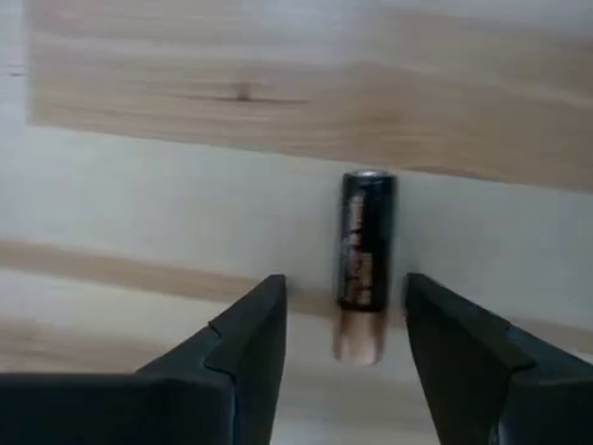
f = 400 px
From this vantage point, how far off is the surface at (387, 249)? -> approx. 10.1 cm
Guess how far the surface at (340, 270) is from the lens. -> approx. 10.5 cm
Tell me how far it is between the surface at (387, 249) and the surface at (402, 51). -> approx. 4.9 cm
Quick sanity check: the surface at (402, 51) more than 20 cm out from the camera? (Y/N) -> N
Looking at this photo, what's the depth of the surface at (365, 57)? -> approx. 9.8 cm
